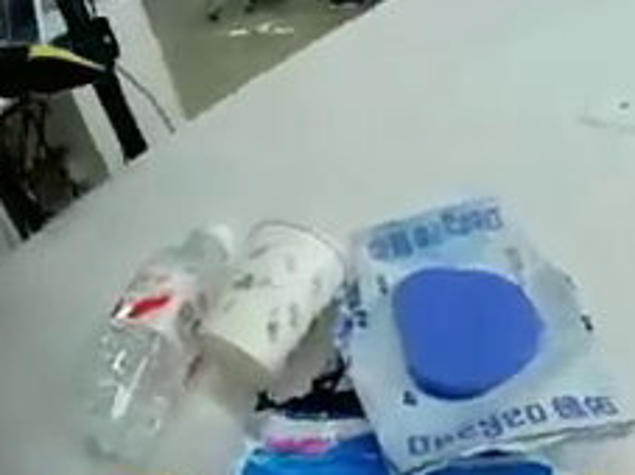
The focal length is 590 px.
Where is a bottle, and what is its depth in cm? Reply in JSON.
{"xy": [149, 350], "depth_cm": 31.7}
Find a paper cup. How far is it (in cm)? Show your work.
Location: (286, 280)
Edge pixels: (229, 280), (314, 322)
Apparent size = √((314 - 229)² + (322 - 280)²) = 95 px
Physical size ≈ 5.3 cm
Depth = focal length × physical size / apparent size = 590 × 5.3 / 95 = 32.9 cm
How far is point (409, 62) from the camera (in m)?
0.684
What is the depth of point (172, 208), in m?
0.538
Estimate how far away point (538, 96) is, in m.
0.543
